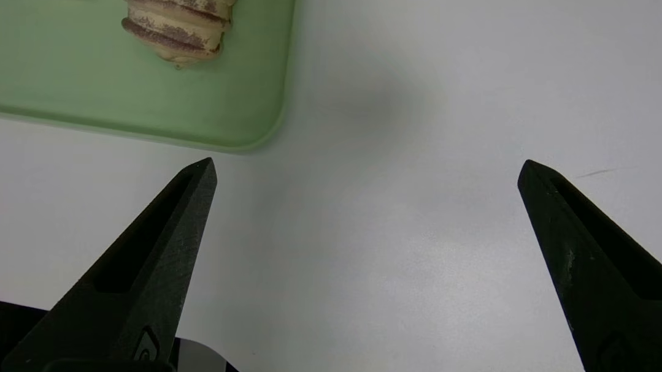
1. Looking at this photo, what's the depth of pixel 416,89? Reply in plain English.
Estimated at 25.4 centimetres.
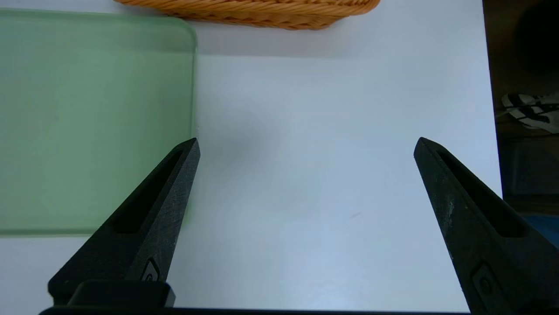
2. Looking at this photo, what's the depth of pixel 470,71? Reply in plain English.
Estimated at 39.7 centimetres.
